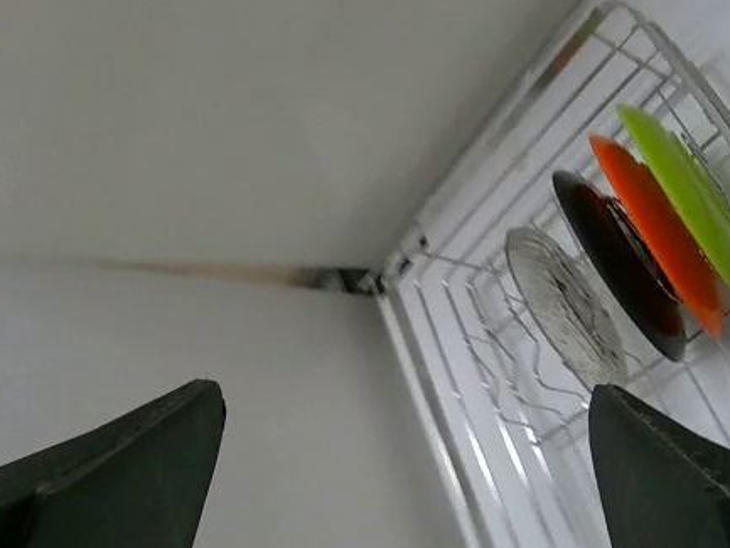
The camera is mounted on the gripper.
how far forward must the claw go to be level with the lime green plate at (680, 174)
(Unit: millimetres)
About 201 millimetres
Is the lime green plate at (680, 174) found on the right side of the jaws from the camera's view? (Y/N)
Y
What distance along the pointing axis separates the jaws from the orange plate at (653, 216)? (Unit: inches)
About 7.4 inches
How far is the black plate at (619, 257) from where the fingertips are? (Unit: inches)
About 10.5 inches
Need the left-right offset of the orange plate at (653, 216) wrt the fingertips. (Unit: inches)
Right: 5.0 inches
